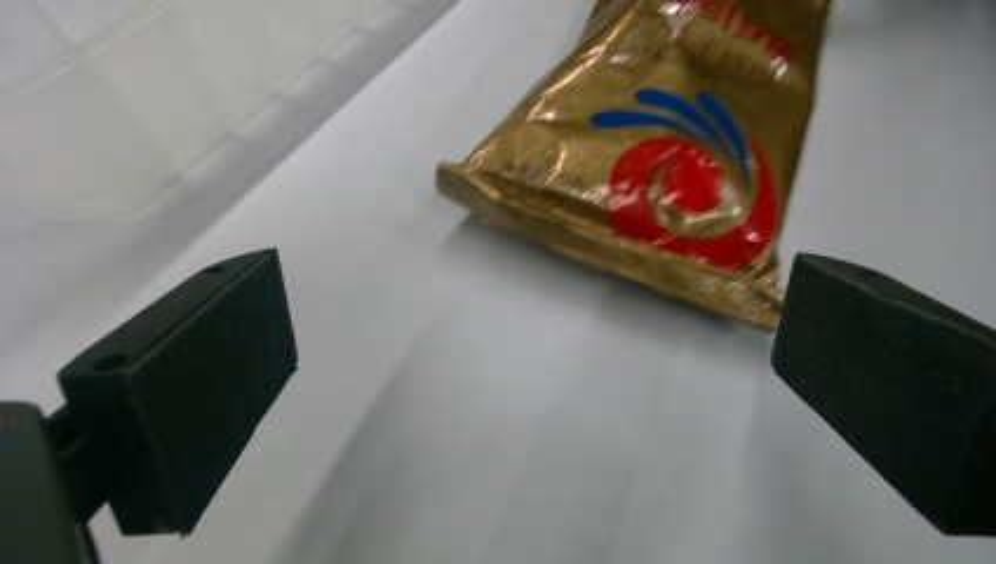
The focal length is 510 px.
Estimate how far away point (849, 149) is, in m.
0.179
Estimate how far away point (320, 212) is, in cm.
16.1
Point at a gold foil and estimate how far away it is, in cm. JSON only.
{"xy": [635, 168], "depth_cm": 13.8}
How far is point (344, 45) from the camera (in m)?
0.207
